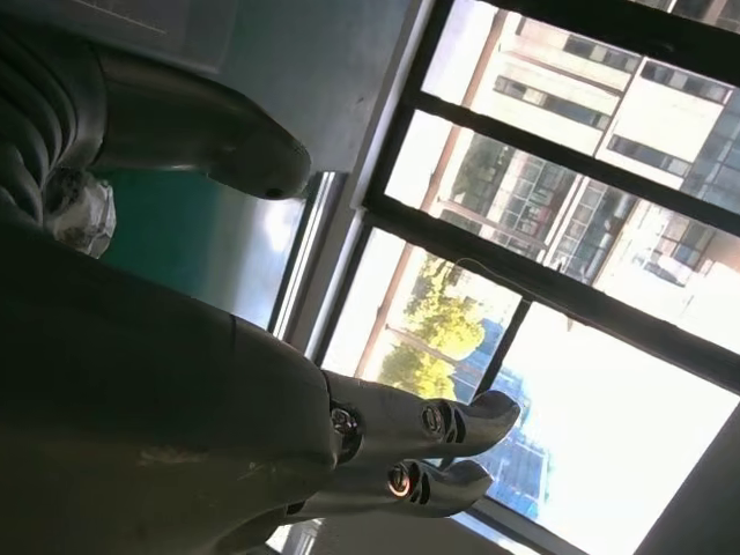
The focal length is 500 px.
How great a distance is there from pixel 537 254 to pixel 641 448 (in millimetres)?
937

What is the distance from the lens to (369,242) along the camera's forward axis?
2.39 metres

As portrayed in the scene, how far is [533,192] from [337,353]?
1.21 metres

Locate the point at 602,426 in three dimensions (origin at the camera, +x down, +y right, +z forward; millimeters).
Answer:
(648, 1016, 2125)

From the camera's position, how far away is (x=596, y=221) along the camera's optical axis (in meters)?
2.08

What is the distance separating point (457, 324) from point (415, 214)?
541 mm

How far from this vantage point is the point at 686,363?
1967 millimetres

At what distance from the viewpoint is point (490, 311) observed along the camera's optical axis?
2.23 metres

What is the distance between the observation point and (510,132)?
7.071ft

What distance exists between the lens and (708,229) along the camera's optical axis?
1.93 metres

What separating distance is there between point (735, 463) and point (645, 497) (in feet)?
1.34

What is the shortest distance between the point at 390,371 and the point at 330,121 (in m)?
1.97

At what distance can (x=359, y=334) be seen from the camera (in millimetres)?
2462

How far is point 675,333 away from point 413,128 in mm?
1428

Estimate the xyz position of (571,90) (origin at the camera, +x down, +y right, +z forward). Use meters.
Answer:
(-0.780, 0.844, 2.058)

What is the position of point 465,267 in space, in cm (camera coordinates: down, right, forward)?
(-4.3, 42.9, 222.5)

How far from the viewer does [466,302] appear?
2.27 meters

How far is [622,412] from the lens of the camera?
6.869ft
